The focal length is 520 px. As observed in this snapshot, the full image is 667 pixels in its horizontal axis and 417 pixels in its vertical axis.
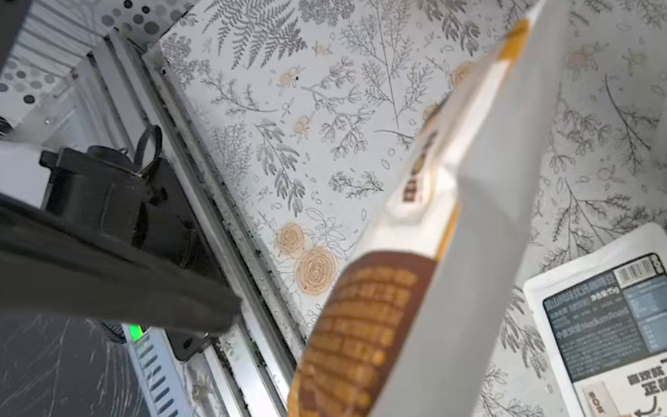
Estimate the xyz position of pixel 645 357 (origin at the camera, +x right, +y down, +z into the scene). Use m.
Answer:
(0.190, 0.084, 0.297)

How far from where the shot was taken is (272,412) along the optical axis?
0.420m

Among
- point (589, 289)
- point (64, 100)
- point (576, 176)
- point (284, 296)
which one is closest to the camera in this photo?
point (589, 289)

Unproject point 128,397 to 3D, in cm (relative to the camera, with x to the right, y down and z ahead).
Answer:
(-19.0, 16.6, 48.6)

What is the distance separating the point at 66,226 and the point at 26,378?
0.557m

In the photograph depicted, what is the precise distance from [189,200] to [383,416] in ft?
1.622

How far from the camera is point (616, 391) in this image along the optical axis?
30.5 cm

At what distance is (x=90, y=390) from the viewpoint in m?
0.510

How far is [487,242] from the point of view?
71 millimetres

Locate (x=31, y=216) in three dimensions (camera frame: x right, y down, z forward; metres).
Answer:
(-0.053, 0.002, 0.094)

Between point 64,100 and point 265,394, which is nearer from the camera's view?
point 265,394

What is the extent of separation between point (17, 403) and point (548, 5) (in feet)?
2.069

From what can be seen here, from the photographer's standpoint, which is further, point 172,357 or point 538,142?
point 172,357

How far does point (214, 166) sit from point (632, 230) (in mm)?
384

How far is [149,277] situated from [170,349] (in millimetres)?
412

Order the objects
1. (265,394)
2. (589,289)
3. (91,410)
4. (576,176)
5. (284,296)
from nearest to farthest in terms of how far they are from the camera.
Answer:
1. (589,289)
2. (576,176)
3. (265,394)
4. (284,296)
5. (91,410)

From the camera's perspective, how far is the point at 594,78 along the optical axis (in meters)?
0.394

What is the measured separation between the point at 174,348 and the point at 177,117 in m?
0.240

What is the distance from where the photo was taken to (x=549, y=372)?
0.342 meters

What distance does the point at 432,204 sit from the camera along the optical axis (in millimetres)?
72

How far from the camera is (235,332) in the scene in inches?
18.10

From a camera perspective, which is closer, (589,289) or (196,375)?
(589,289)

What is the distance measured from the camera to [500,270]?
72 millimetres
